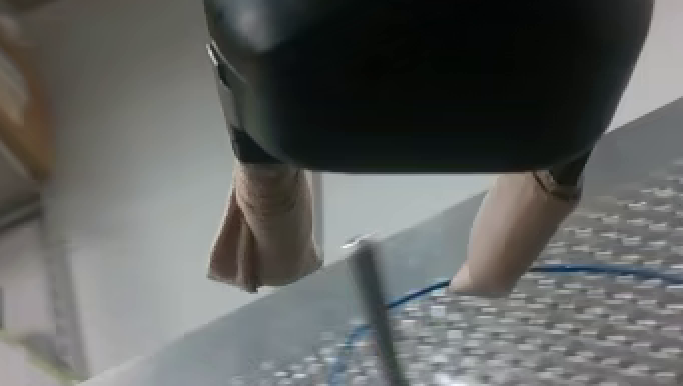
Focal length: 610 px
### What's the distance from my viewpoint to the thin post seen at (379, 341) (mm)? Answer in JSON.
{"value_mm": 262}

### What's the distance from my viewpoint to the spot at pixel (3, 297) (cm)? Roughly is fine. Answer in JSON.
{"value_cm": 136}

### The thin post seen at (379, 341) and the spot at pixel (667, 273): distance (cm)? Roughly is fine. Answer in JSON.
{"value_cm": 20}

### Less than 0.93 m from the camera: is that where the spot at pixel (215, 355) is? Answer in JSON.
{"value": true}

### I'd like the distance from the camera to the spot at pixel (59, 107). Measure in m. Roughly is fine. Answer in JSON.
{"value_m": 1.77}

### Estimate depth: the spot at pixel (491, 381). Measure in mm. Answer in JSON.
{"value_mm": 335}

